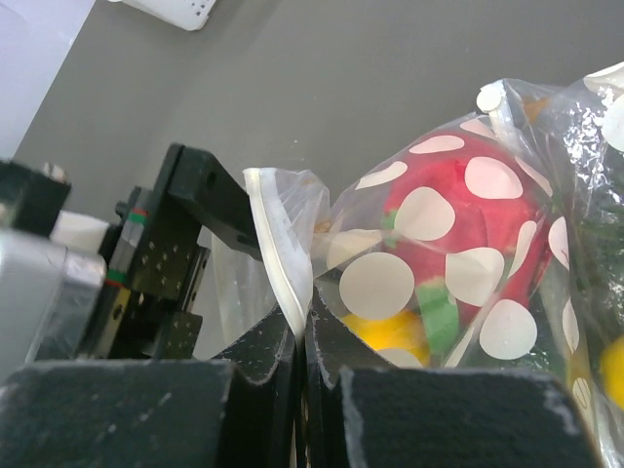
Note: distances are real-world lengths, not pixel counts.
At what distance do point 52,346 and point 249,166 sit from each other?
0.990 ft

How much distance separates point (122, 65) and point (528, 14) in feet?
1.556

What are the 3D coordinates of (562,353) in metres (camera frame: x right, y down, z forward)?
(0.121, 0.056, 0.183)

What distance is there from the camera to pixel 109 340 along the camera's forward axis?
140 millimetres

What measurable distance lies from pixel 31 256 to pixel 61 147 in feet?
1.774

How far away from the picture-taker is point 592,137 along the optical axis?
19.0 cm

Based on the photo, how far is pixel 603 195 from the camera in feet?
0.619

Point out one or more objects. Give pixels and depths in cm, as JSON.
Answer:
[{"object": "bag", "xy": [429, 224], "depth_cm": 17.9}]

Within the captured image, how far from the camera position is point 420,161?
19.9 cm

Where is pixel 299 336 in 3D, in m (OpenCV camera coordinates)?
(-0.003, 0.025, 0.094)

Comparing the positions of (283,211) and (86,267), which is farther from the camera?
(283,211)

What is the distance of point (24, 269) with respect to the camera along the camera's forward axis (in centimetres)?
8.7

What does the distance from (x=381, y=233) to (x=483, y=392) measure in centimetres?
15.1

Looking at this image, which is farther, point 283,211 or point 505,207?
point 505,207

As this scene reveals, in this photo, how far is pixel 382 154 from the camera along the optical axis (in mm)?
325

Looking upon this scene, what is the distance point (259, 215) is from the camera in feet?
0.445

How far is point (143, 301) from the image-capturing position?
17.3cm

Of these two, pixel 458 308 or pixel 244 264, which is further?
pixel 244 264
